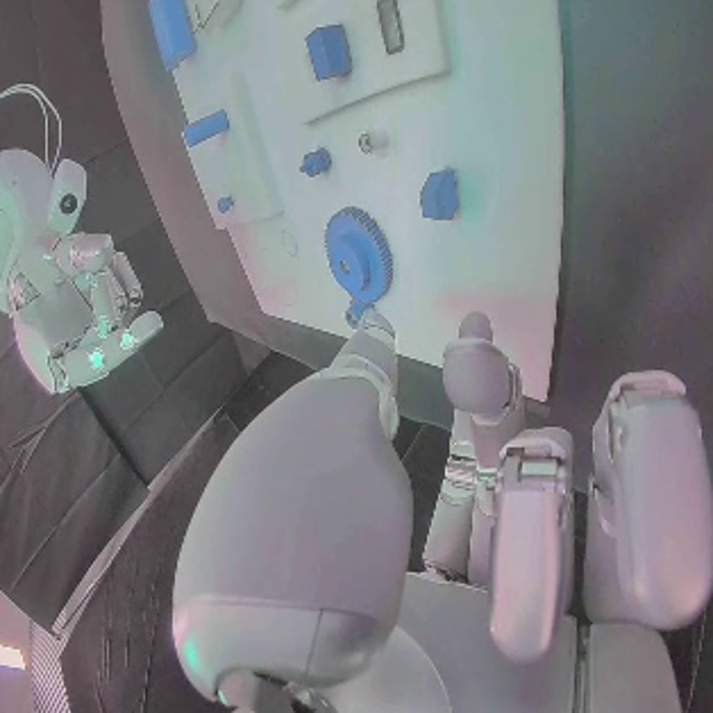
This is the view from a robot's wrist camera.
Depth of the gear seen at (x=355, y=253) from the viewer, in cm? 21.6 centimeters
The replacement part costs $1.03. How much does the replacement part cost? The replacement part costs $1.03.
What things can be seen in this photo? The photo shows pale robotic fingers, another robotic hand, and a light-coloured table with blue parts on it.
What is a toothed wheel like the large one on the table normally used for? It is normally used to pass turning motion from one machine part to another.
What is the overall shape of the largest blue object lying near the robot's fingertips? It is round, with teeth around its edge.
